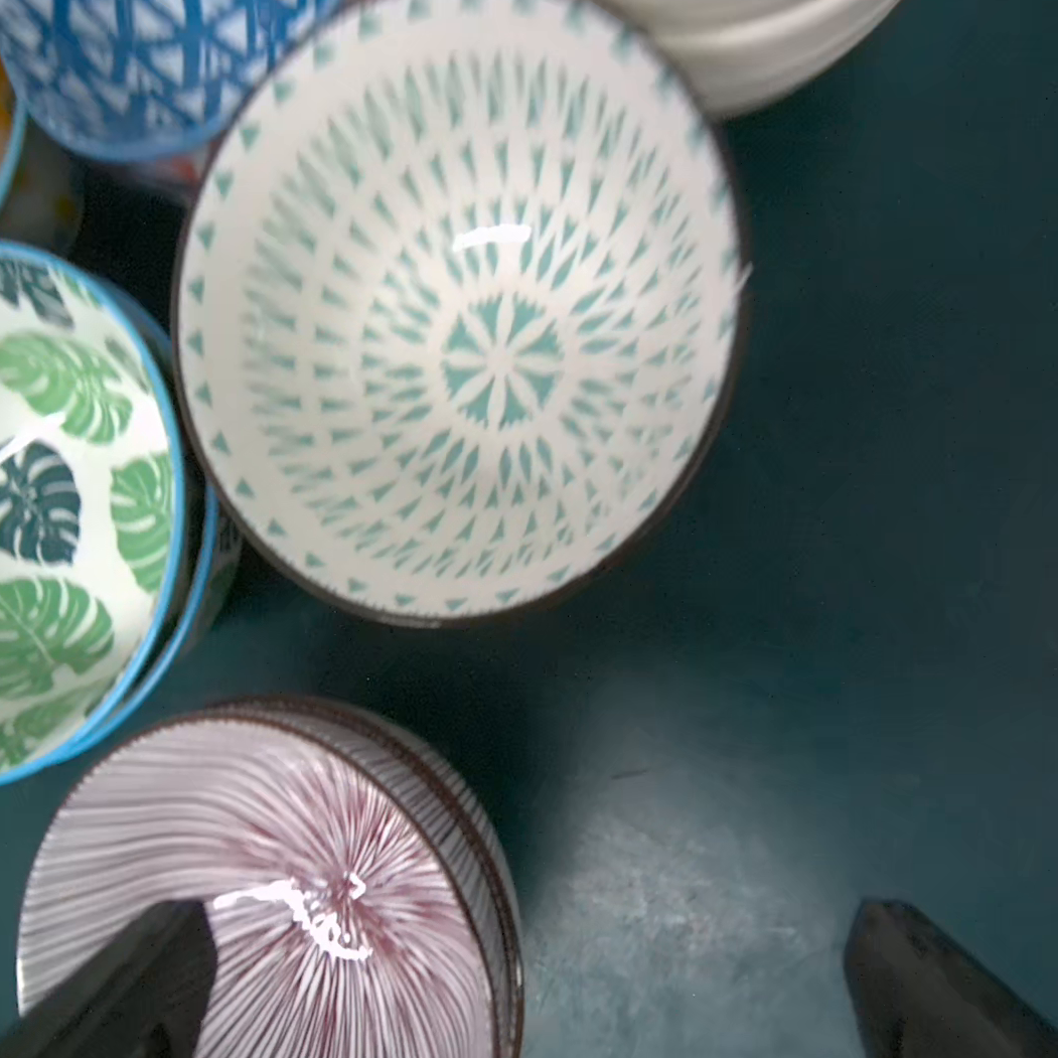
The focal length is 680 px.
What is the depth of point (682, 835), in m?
0.19
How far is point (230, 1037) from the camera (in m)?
0.17
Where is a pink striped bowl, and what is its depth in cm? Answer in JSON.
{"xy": [283, 809], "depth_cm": 16.7}
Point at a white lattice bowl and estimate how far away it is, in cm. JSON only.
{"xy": [457, 302], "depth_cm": 18.5}
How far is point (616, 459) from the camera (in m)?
0.16
